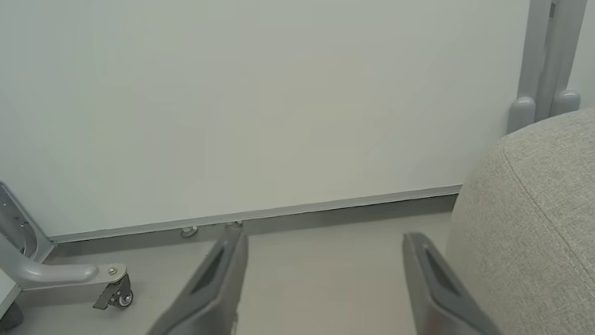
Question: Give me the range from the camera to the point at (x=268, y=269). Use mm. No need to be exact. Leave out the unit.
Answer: 732

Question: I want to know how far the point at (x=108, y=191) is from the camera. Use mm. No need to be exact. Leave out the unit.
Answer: 757

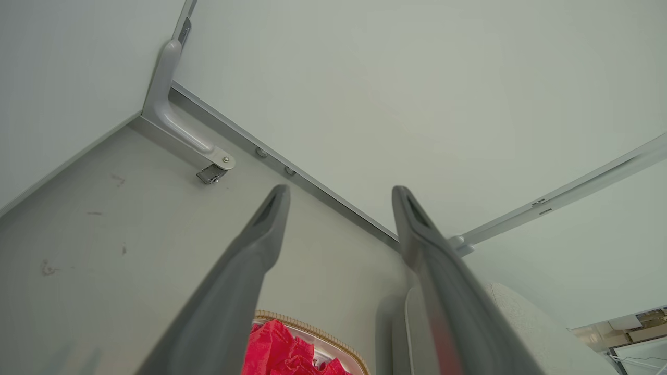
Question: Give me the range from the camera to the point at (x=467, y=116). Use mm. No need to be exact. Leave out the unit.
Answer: 567

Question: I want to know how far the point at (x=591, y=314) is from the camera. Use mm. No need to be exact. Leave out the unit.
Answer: 1084

